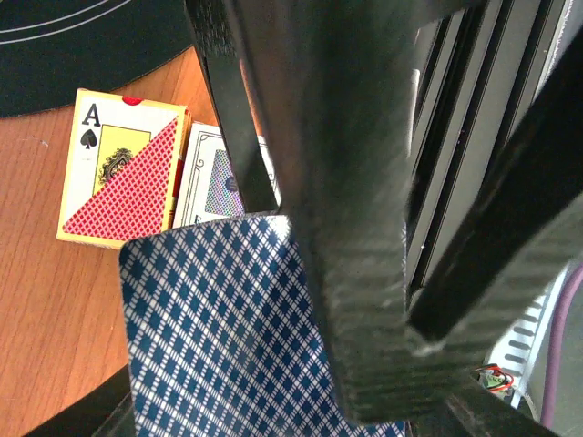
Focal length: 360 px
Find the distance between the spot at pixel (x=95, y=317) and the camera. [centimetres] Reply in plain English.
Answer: The camera sees the spot at pixel (x=95, y=317) at a depth of 23.3 cm.
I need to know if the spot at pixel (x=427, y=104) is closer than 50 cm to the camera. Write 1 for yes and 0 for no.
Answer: 1
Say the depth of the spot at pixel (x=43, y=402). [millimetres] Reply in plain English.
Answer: In camera coordinates, the spot at pixel (x=43, y=402) has a depth of 230 mm.
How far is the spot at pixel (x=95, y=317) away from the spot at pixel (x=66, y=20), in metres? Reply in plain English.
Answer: The segment joining the spot at pixel (x=95, y=317) and the spot at pixel (x=66, y=20) has a length of 0.193 m.
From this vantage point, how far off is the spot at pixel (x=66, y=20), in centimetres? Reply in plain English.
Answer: The spot at pixel (x=66, y=20) lies at roughly 22.6 cm from the camera.
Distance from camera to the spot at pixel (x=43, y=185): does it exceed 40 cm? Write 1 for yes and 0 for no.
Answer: 0
